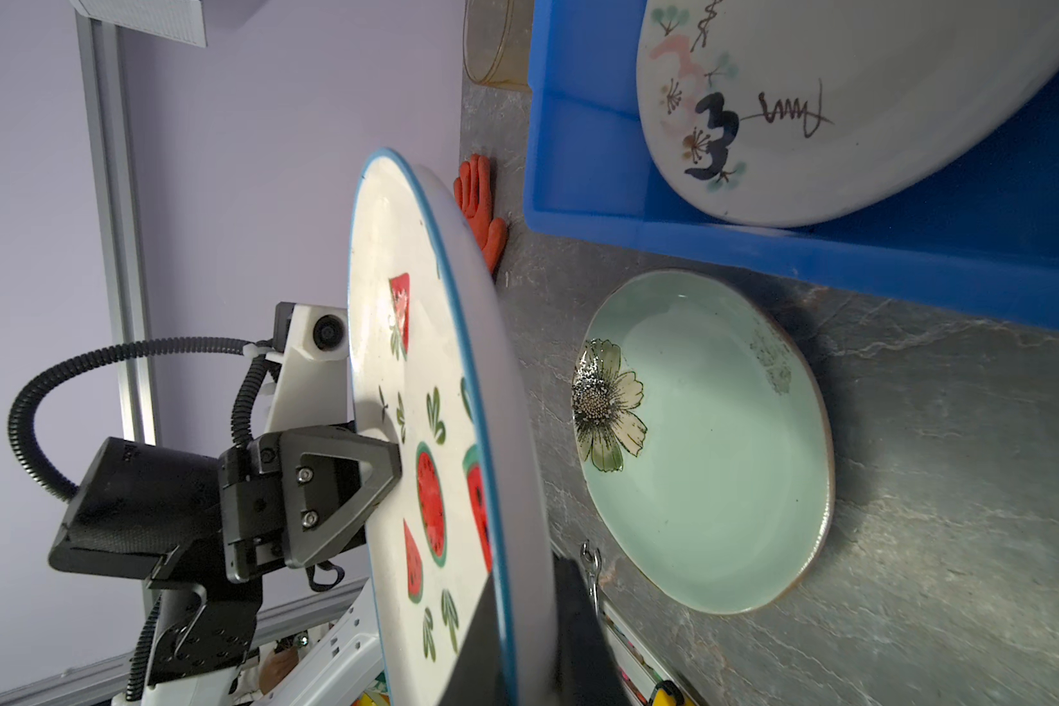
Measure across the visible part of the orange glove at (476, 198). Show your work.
Physical size ≈ 14.1 cm
Edges: (467, 161), (495, 268)
Apparent size = √((495 - 467)² + (268 - 161)²) = 111 px
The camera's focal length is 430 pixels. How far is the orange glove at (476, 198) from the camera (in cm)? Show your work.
Distance = focal length · physical size / apparent size = 430 · 14.1 / 111 = 54.6 cm
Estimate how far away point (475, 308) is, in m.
0.074
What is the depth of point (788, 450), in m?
0.228
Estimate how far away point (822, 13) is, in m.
0.201
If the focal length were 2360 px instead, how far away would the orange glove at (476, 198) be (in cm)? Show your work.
Distance = focal length · physical size / apparent size = 2360 · 14.1 / 111 = 299.8 cm
